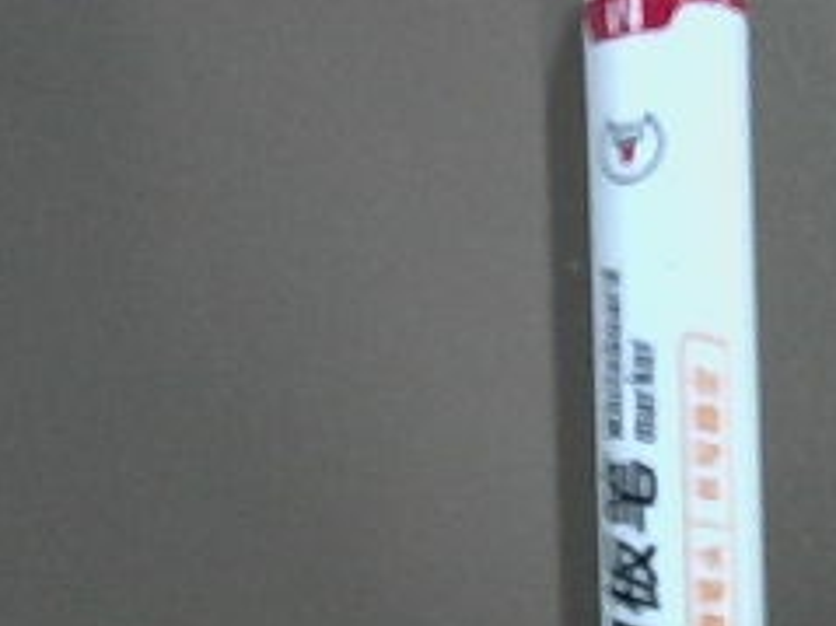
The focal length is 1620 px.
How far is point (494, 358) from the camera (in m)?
0.158
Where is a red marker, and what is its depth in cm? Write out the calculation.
Position in the image: (666, 29)
Edge pixels: (602, 576), (759, 572)
Size in pixels = √((759 − 602)² + (576 − 572)²) = 157 px
Real size ≈ 1.4 cm
Distance = focal length × real size ÷ size in pixels = 1620 × 1.4 ÷ 157 = 14.4 cm
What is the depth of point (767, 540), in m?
0.158
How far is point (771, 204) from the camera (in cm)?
16.0
